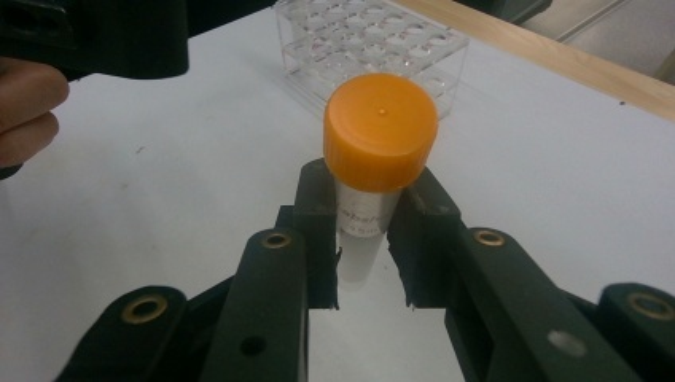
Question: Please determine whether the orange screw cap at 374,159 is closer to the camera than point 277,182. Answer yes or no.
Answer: yes

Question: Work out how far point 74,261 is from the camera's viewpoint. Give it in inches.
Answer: approx. 9.2 inches

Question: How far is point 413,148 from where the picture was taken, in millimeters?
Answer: approx. 66 millimeters

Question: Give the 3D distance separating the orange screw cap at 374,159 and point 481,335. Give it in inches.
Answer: approx. 1.6 inches

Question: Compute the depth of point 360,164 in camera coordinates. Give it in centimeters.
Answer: approx. 6.9 centimeters

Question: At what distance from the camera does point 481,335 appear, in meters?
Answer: approx. 0.068 meters

